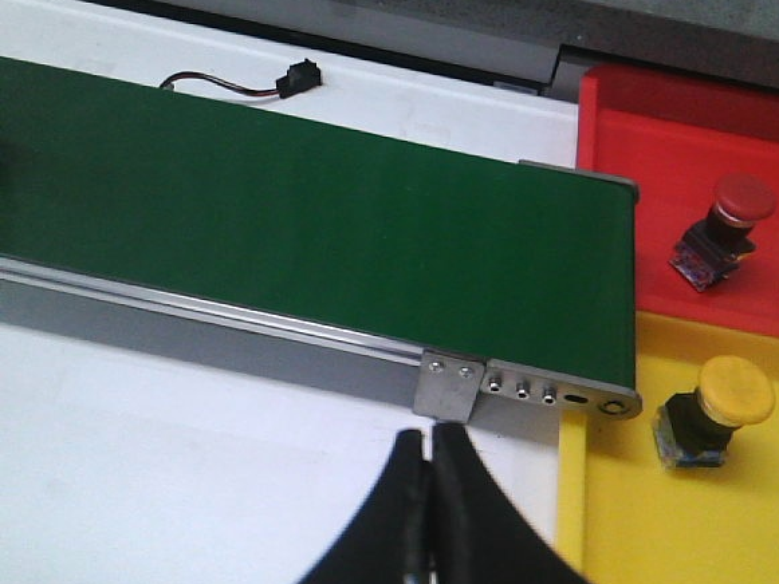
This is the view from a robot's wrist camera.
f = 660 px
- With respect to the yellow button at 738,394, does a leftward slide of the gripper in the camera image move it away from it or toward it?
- Away from it
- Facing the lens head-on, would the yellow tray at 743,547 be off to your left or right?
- Left
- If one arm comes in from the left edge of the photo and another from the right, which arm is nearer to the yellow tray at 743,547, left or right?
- Right
